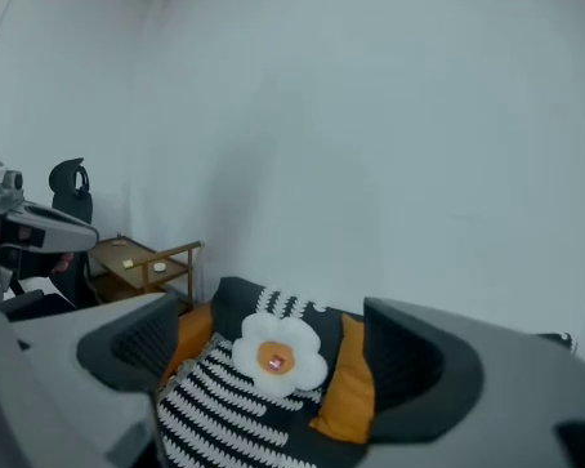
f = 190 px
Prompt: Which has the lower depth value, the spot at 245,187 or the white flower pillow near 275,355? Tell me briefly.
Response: The white flower pillow near 275,355 is nearer the lens.

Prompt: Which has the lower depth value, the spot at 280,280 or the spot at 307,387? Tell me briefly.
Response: The spot at 307,387 is nearer the lens.

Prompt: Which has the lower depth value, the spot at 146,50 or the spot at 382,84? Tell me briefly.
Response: The spot at 382,84 is nearer the lens.

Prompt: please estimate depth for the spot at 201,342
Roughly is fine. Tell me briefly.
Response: About 68 cm.

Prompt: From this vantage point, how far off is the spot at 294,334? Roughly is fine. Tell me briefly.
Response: The spot at 294,334 sits about 63 cm away.

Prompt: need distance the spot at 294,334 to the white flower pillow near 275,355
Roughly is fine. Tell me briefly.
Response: 10 cm

